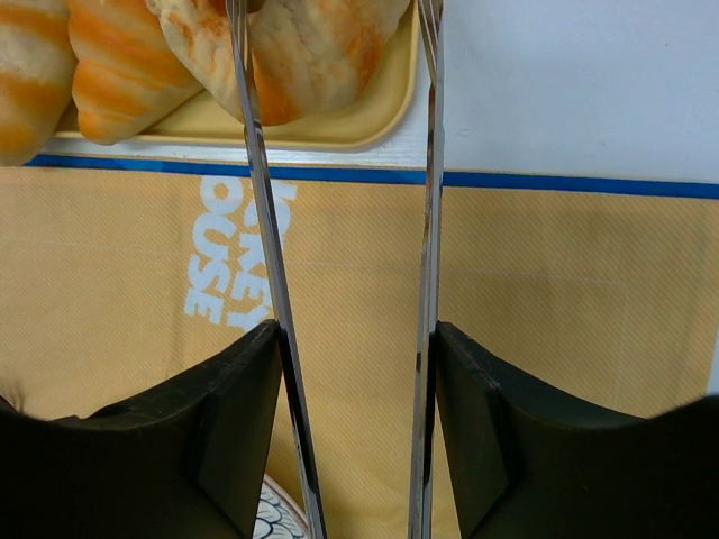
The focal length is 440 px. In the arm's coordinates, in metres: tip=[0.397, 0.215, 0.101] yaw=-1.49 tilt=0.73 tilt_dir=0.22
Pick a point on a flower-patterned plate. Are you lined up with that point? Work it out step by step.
Flower-patterned plate: at (281, 519)
Spot straight below the gripper: (381, 284)
Error right in the image ~ -0.057 m
Error up in the image ~ -0.138 m
Image right, in the arm's axes = (cos(yaw), sin(yaw)) = (cos(-1.49), sin(-1.49)) = (0.081, -0.997)
Image up, in the arm's axes = (-sin(yaw), cos(yaw)) = (0.997, 0.081)
Move = error right * image right + error up * image up = -0.057 * (0.081, -0.997) + (-0.138) * (0.997, 0.081) = (-0.142, 0.046) m
New position = tip + move = (0.397, 0.215) + (-0.142, 0.046) = (0.255, 0.261) m
Distance to move = sqrt((-0.142)**2 + 0.046**2) = 0.149 m
Lined up (within 0.02 m)? 0.149 >= 0.02, so no
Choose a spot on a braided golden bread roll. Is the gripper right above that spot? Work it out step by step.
Braided golden bread roll: at (130, 81)
Spot straight below the gripper: (381, 284)
Error right in the image ~ -0.112 m
Error up in the image ~ 0.100 m
Image right, in the arm's axes = (cos(yaw), sin(yaw)) = (cos(-1.49), sin(-1.49)) = (0.081, -0.997)
Image up, in the arm's axes = (-sin(yaw), cos(yaw)) = (0.997, 0.081)
Move = error right * image right + error up * image up = -0.112 * (0.081, -0.997) + 0.100 * (0.997, 0.081) = (0.091, 0.120) m
New position = tip + move = (0.397, 0.215) + (0.091, 0.120) = (0.488, 0.335) m
Distance to move = sqrt(0.091**2 + 0.120**2) = 0.151 m
Lined up (within 0.02 m)? 0.151 >= 0.02, so no
